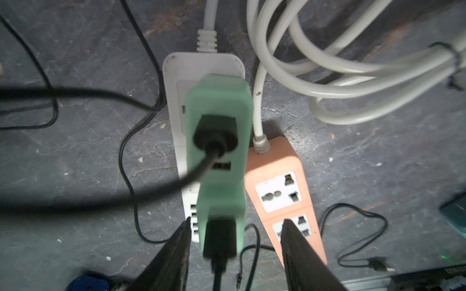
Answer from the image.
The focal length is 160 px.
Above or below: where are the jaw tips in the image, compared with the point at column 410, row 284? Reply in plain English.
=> In the image, the jaw tips are above the point at column 410, row 284.
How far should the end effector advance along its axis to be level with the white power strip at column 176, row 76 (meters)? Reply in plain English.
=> Counting only the direction the gripper points, the white power strip at column 176, row 76 is ahead of the jaw tips by 0.041 meters.
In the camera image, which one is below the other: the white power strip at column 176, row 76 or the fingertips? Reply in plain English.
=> In the camera image, the fingertips are below the white power strip at column 176, row 76.
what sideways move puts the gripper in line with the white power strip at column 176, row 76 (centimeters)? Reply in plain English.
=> To line the gripper up with the white power strip at column 176, row 76, it needs to move 3.5 centimeters to the left.
